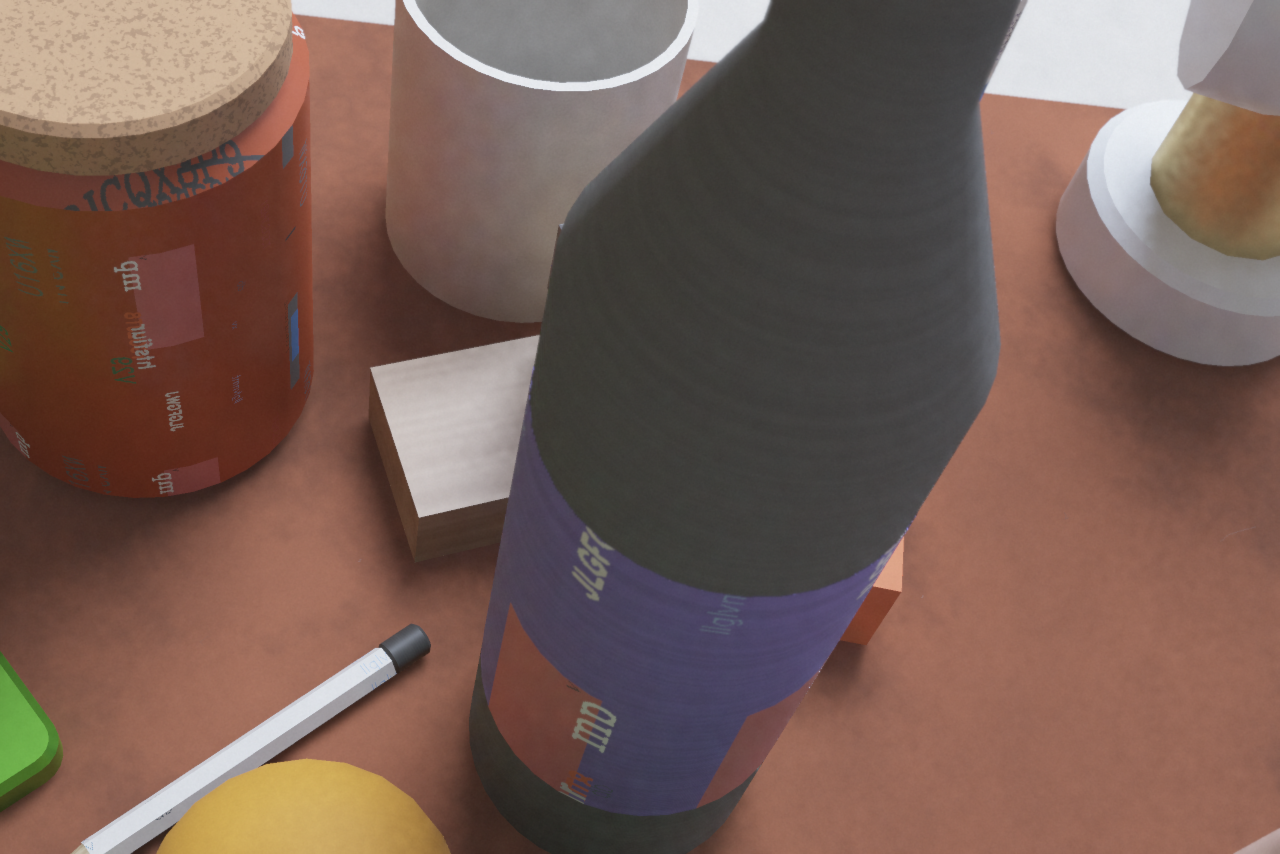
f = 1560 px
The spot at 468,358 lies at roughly 438 mm from the camera.
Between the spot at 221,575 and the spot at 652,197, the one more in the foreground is the spot at 652,197.
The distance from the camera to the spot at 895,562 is 415 mm.
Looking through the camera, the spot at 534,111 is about 404 mm away.
